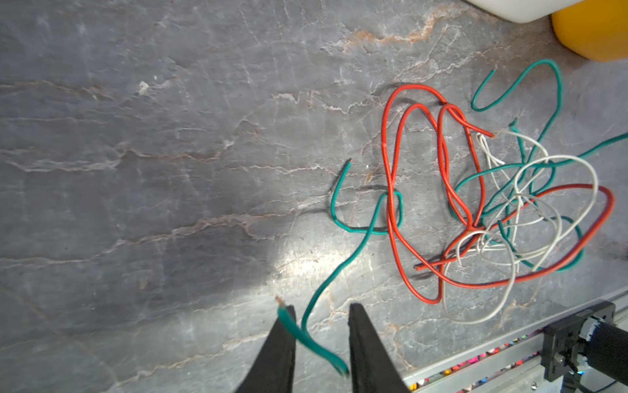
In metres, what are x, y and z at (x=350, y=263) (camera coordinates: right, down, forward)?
(0.024, 0.048, 0.161)

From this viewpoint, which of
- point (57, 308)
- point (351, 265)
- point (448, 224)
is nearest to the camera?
point (57, 308)

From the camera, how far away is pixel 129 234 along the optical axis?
0.11 metres

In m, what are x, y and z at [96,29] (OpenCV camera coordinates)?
(-0.098, -0.068, 0.098)

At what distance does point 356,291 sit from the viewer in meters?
0.17

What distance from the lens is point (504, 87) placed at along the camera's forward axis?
0.21m

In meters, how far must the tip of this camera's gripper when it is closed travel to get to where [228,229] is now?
0.07

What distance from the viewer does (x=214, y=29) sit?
0.378 ft

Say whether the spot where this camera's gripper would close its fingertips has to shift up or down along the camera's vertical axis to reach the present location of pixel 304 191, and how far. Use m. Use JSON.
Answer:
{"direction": "up", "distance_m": 0.052}

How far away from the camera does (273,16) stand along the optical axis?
12.6 centimetres

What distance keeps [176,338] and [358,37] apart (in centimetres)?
20.3

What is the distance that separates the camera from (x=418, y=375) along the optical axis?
0.670 ft

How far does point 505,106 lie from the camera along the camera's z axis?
213mm

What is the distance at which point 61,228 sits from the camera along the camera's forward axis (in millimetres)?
100

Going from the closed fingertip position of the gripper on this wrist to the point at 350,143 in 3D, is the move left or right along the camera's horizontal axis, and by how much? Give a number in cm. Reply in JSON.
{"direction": "right", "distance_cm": 2.3}

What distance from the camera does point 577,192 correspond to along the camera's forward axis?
11.34 inches

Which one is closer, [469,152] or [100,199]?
[100,199]

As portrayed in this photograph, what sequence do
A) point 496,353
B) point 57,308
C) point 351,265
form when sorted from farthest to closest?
point 496,353 → point 351,265 → point 57,308

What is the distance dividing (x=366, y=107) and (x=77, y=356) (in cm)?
20.3

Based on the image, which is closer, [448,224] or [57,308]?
[57,308]

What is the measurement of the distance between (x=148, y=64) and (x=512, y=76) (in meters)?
0.29

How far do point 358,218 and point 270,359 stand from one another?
0.11m

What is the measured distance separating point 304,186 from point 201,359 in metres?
0.11

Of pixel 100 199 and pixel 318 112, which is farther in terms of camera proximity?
pixel 318 112

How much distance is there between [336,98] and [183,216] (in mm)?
112

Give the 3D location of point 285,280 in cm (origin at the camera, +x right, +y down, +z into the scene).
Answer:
(-2.1, 5.3, 14.3)

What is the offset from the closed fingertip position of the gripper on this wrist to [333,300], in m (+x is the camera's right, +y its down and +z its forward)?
(0.012, 0.021, 0.064)
